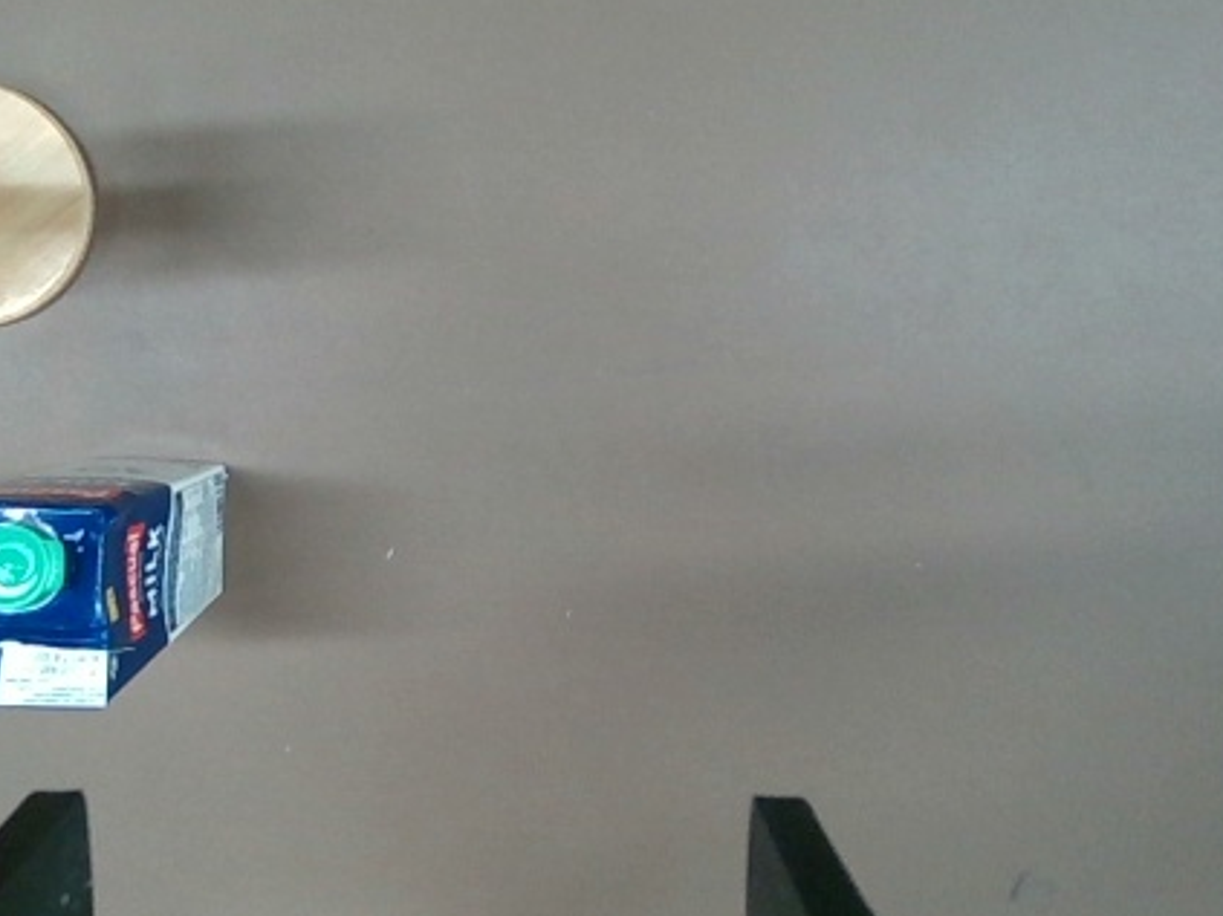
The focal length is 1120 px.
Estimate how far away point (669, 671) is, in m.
0.619
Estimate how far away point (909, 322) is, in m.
0.612
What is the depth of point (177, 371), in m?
0.594
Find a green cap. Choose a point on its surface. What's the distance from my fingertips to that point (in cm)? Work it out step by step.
Where the fingertips would meet: pixel (418, 863), depth ~ 16.4 cm
Green cap: pixel (13, 570), depth ~ 39.8 cm
Forward = object depth - fingertip depth = 39.8 - 16.4 = 23.4 cm
Right of the fingertips ~ -16.0 cm
Down from the fingertips ~ -1.6 cm
Straight-line distance = sqrt(forward**2 + right**2 + down**2) = sqrt(23.4**2 + (-16.0)**2 + (-1.6)**2) = 28.4 cm
